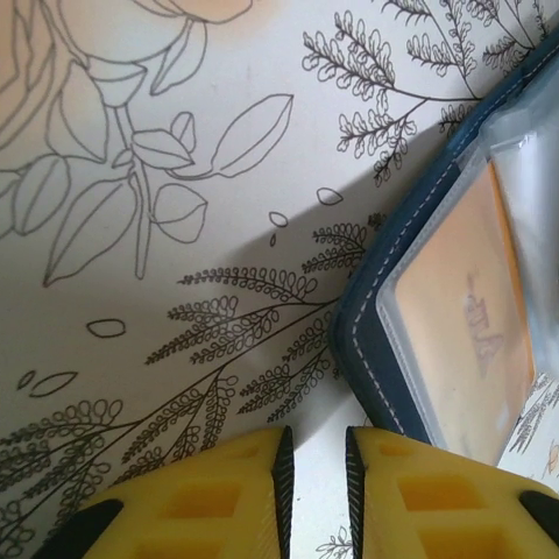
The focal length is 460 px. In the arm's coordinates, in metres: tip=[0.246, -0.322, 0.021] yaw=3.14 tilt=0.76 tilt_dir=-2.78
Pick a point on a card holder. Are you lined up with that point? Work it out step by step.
Card holder: at (361, 342)
Spot straight below the gripper: (302, 434)
Offset right in the picture ≈ 0.001 m
Offset up in the picture ≈ 0.025 m
Picture right, in the arm's axes = (cos(yaw), sin(yaw)) = (cos(3.14), sin(3.14)) = (-1.000, 0.002)
Picture up, in the arm's axes = (-sin(yaw), cos(yaw)) = (-0.002, -1.000)
Move = offset right × picture right + offset up × picture up = 0.001 × (-1.000, 0.002) + 0.025 × (-0.002, -1.000) = (-0.001, -0.025) m
Goal = tip + move = (0.246, -0.322) + (-0.001, -0.025) = (0.245, -0.347) m
Length of the move = √((-0.001)² + (-0.025)²) = 0.025 m
Lined up (within 0.02 m)? 0.025 ≥ 0.02, so no
